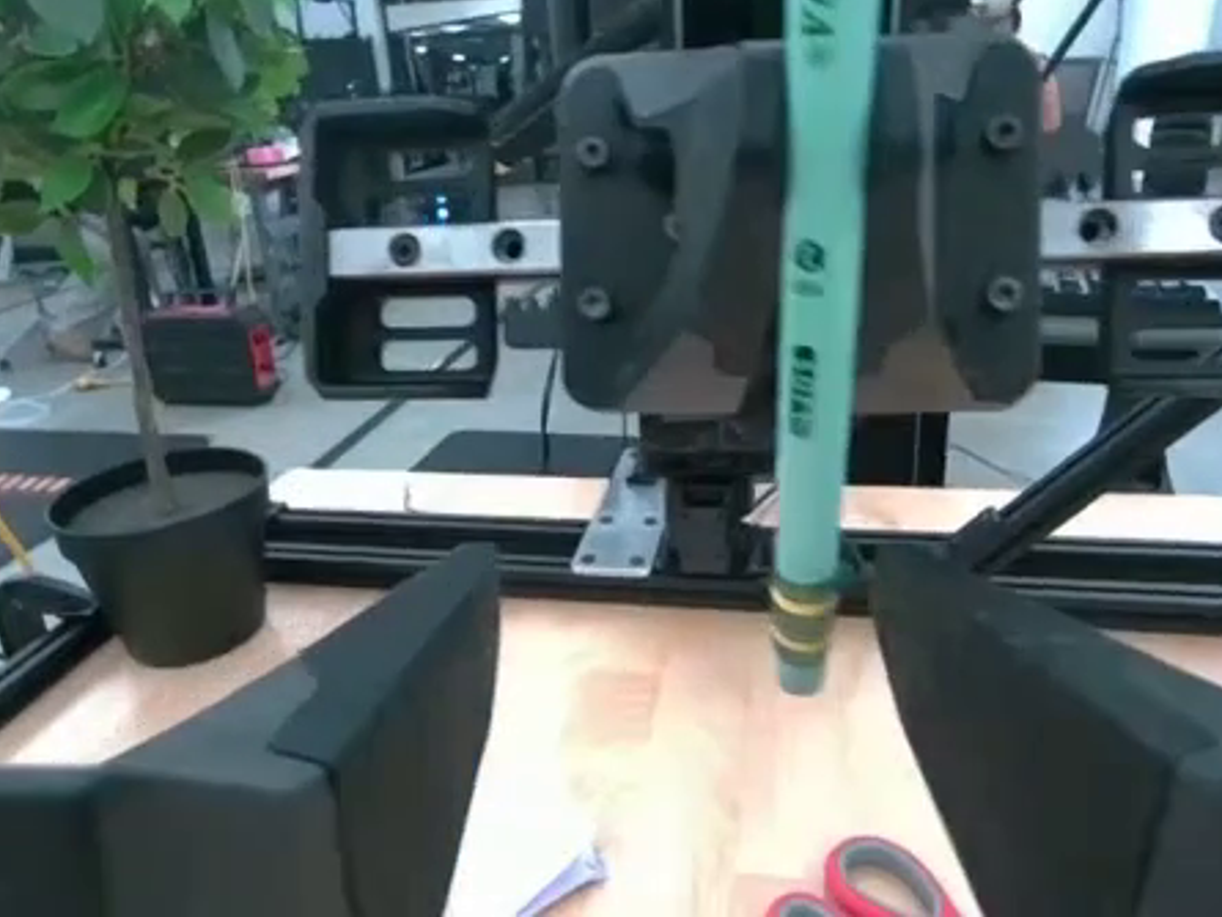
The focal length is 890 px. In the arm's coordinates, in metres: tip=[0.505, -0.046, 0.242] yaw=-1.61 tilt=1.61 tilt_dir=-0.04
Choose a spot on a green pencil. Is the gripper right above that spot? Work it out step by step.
Green pencil: pixel (814, 286)
Spot straight below the gripper: (693, 585)
Error right in the picture ≈ 0.012 m
Error up in the picture ≈ -0.016 m, after correcting for the viewing angle (in raw pixels, the point is above the landing spot)
Picture right, in the arm's axes = (cos(yaw), sin(yaw)) = (cos(-1.61), sin(-1.61)) = (-0.039, -0.999)
Picture up, in the arm's axes = (-sin(yaw), cos(yaw)) = (0.999, -0.039)
Move = error right * picture right + error up * picture up = 0.012 * (-0.039, -0.999) + (-0.016) * (0.999, -0.039) = (-0.016, -0.011) m
Target = tip + move = (0.505, -0.046) + (-0.016, -0.011) = (0.489, -0.057) m
Length of the move = sqrt((-0.016)^2 + (-0.011)^2) = 0.019 m
Lined up (within 0.02 m)? 0.019 < 0.02, so yes
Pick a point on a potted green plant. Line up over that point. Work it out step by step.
Potted green plant: pixel (78, 100)
Spot straight below the gripper: (693, 585)
Error right in the picture ≈ -0.231 m
Error up in the picture ≈ 0.296 m
Picture right, in the arm's axes = (cos(yaw), sin(yaw)) = (cos(-1.61), sin(-1.61)) = (-0.039, -0.999)
Picture up, in the arm's axes = (-sin(yaw), cos(yaw)) = (0.999, -0.039)
Move = error right * picture right + error up * picture up = -0.231 * (-0.039, -0.999) + 0.296 * (0.999, -0.039) = (0.305, 0.219) m
Target = tip + move = (0.505, -0.046) + (0.305, 0.219) = (0.810, 0.173) m
Length of the move = sqrt(0.305^2 + 0.219^2) = 0.375 m
Lined up before moving (within 0.02 m)? 0.375 >= 0.02, so no
